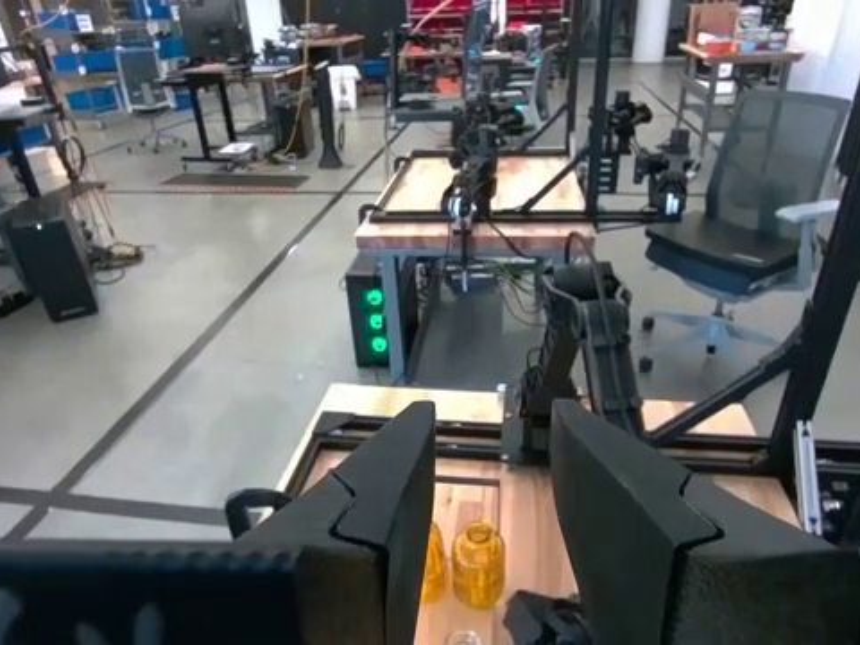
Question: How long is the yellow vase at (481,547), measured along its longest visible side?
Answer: 10.1 cm

